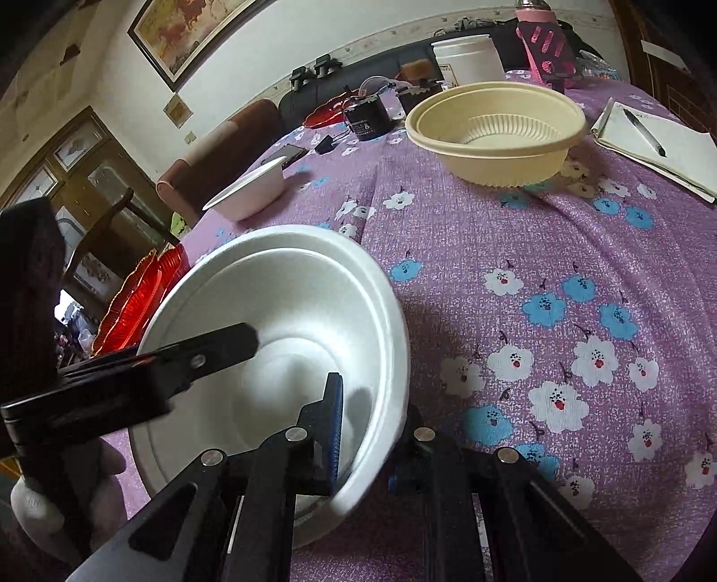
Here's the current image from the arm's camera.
**Question:** Less than 8 inches from the camera: is that where the spot at pixel <540, 291> is? Return a boolean.
**Answer:** true

**Question:** How far from the spot at pixel <257, 242> is the spot at pixel <540, 291>? Tell me briefly.
**Answer:** Approximately 5.9 inches.

**Question:** Range to the spot at pixel <486, 259>? Tell me briefly.
**Answer:** Close to 5.6 inches.

**Question:** How far from the spot at pixel <486, 259> is the spot at pixel <357, 465>? Tell me briefly.
**Answer:** 5.0 inches or so.

**Question:** Next: the spot at pixel <257, 242> or the spot at pixel <357, 465>, which is closer to the camera? Tell me briefly.
**Answer:** Should be the spot at pixel <357, 465>.

**Question:** How far is the spot at pixel <260, 134> located from the spot at pixel <561, 262>? Answer in a sentence.
**Answer:** I'd say 71.9 inches.

**Question:** what depth is the spot at pixel <561, 262> at
Tell me briefly.
**Answer:** Depth: 4.6 inches.

